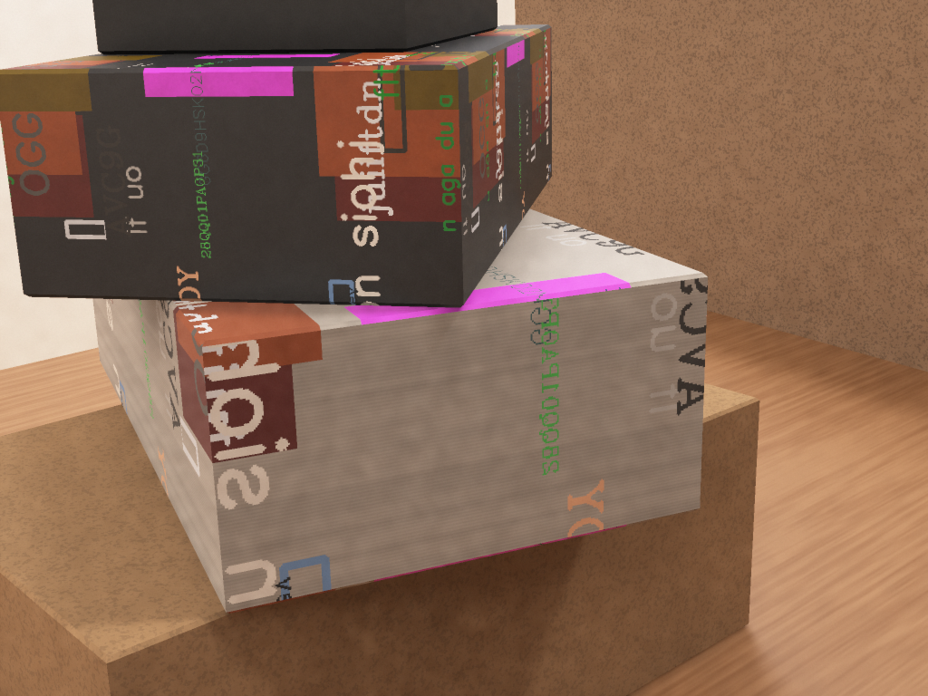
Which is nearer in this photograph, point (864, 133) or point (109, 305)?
point (109, 305)

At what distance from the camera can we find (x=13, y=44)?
8.597 feet

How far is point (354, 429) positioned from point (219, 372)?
28 mm

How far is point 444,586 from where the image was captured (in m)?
0.262

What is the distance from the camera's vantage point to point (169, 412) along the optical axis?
0.254 m

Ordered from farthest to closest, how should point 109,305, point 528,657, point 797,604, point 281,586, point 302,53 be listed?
point 797,604, point 109,305, point 528,657, point 302,53, point 281,586

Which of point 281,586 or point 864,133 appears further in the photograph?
point 864,133

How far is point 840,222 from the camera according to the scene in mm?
580

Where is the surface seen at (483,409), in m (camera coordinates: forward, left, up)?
(0.233, -0.004, -0.012)

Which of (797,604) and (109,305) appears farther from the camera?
(797,604)

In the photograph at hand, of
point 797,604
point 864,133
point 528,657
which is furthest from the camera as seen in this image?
point 864,133

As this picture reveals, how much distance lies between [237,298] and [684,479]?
0.099m

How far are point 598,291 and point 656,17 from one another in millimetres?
452

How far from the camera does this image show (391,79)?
0.702 ft

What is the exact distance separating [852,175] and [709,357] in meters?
0.106

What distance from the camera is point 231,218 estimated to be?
0.745ft

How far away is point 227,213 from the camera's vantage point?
0.227 meters

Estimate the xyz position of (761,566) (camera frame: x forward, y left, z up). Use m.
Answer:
(0.382, -0.092, -0.068)

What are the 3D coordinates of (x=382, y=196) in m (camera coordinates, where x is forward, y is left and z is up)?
(0.220, 0.014, 0.027)

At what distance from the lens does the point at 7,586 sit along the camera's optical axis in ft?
0.794

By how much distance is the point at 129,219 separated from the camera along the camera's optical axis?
23.1 cm

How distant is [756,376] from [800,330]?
0.229ft

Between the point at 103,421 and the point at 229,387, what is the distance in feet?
0.404
